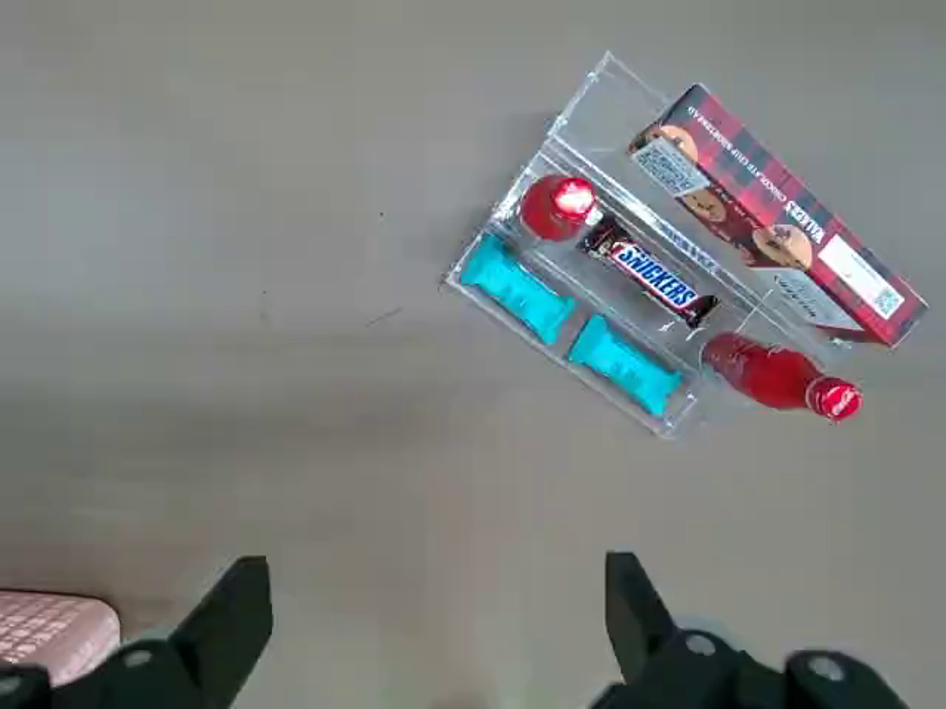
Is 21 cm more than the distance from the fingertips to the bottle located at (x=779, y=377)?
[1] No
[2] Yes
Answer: 1
